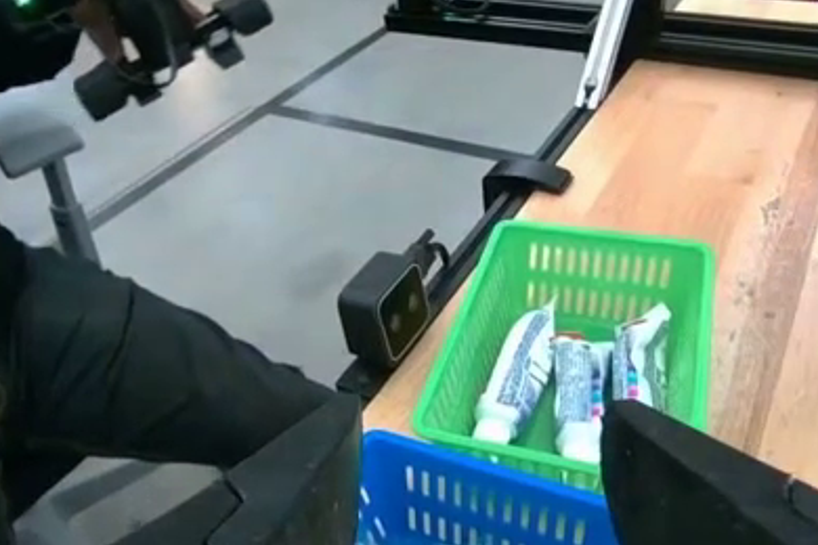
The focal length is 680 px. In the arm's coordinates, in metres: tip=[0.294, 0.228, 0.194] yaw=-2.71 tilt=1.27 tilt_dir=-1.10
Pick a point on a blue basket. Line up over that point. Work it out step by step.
Blue basket: pixel (443, 499)
Where the gripper would land: below the picture
Error right in the picture ≈ -0.017 m
Error up in the picture ≈ 0.092 m
Picture right, in the arm's axes = (cos(yaw), sin(yaw)) = (cos(-2.71), sin(-2.71)) = (-0.908, -0.418)
Picture up, in the arm's axes = (-sin(yaw), cos(yaw)) = (0.418, -0.908)
Move = error right × picture right + error up × picture up = -0.017 × (-0.908, -0.418) + 0.092 × (0.418, -0.908) = (0.054, -0.076) m
Goal = tip + move = (0.294, 0.228) + (0.054, -0.076) = (0.348, 0.152) m
Length of the move = √(0.054² + (-0.076)²) = 0.093 m
Lined up already (within 0.02 m)? 0.093 ≥ 0.02, so no
